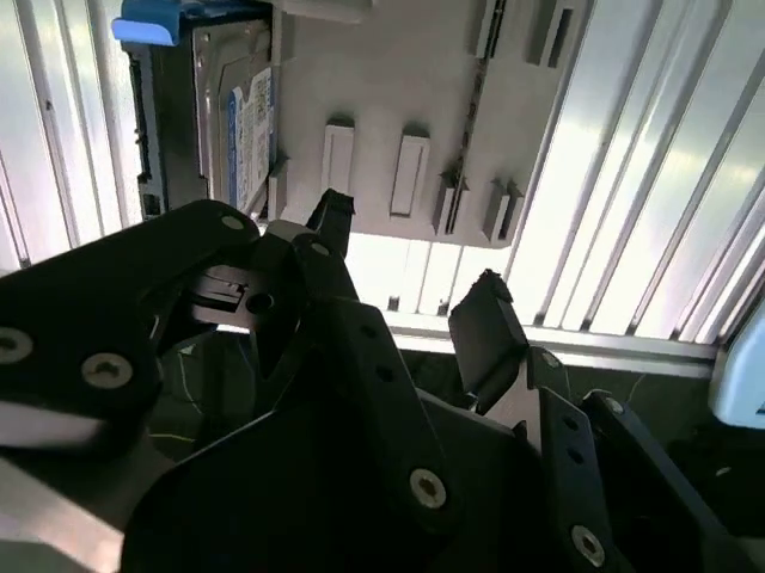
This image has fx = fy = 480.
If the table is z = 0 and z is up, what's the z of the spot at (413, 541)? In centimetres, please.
28.1
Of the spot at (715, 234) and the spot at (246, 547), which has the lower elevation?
spot at (715, 234)
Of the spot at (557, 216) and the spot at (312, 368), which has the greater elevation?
spot at (312, 368)
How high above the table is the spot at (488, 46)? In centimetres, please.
3.4
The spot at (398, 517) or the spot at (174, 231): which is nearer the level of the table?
spot at (174, 231)
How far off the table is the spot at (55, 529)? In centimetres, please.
28.0
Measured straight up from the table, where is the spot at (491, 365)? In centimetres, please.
21.4
